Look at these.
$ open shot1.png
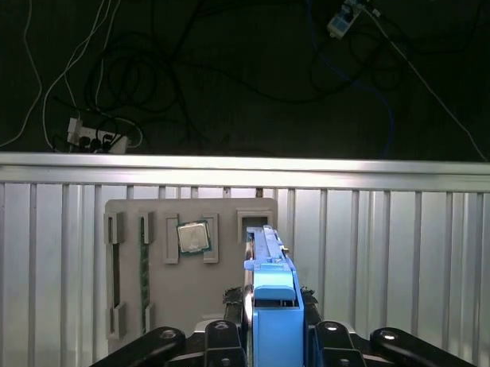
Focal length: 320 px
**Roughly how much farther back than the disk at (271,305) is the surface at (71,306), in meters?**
0.25

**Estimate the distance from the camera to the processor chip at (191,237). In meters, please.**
0.36

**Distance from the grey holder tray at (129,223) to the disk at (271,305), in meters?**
0.28

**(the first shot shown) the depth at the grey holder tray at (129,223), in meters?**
0.37

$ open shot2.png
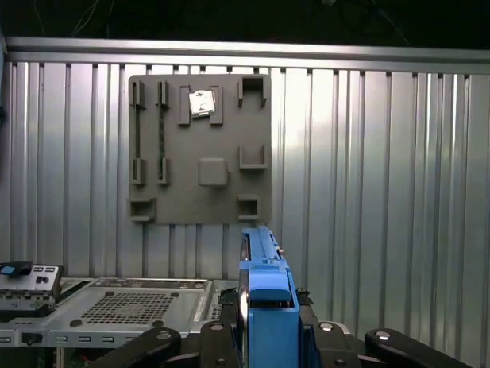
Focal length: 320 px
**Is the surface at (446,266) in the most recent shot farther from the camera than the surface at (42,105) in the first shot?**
Nope

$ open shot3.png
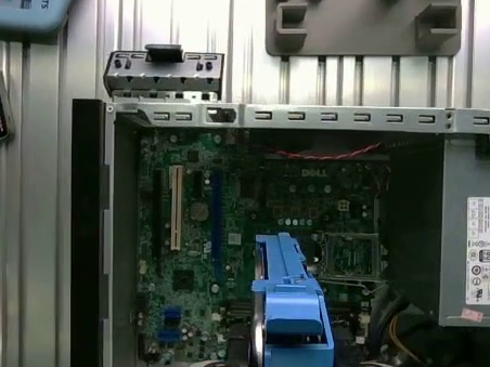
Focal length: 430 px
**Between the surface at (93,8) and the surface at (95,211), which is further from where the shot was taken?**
surface at (93,8)

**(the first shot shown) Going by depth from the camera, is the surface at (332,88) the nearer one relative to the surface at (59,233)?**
Nope

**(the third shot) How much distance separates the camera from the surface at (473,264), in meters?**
0.30

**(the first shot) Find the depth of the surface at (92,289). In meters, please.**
0.38

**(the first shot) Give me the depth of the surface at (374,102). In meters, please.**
1.20

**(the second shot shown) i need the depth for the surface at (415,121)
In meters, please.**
0.47

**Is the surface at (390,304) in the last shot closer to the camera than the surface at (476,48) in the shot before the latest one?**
Yep

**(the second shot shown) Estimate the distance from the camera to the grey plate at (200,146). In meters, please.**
0.46

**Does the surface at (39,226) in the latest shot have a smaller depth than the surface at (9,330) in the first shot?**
Nope

